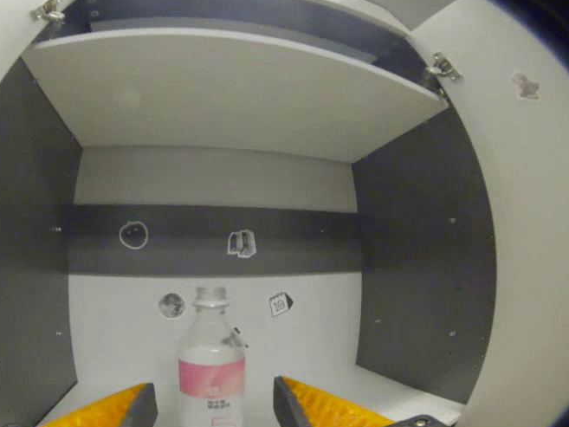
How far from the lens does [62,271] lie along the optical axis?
11.00 inches

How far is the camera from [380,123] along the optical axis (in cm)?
40.8

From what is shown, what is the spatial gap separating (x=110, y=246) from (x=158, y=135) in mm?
214

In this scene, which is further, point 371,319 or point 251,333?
point 371,319

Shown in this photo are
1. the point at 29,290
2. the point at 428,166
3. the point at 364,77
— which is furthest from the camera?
the point at 428,166

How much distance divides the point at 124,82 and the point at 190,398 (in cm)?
39.4

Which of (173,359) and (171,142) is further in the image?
(171,142)

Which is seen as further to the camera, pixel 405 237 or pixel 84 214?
pixel 405 237

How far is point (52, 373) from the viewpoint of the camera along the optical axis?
0.190m

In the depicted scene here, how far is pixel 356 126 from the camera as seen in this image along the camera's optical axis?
1.373 feet

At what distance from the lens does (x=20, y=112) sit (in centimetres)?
15.8

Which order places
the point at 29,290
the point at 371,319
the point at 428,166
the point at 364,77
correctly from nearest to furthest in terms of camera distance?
the point at 29,290 < the point at 364,77 < the point at 428,166 < the point at 371,319

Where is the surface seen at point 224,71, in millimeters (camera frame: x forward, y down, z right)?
(277, -188, -56)

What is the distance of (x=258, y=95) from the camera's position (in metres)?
0.332

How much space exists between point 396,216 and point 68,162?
53.0 cm

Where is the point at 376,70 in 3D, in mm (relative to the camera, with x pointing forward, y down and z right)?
(289, -199, 127)

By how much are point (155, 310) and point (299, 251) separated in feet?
0.852

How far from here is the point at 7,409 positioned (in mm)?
80

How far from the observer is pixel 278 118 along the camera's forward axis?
0.391m

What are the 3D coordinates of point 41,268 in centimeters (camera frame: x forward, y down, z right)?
(21.7, 6.6, -27.1)

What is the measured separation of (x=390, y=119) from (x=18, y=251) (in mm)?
521

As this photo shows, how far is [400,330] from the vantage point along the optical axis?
1.314 feet

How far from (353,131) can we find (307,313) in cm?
35.6
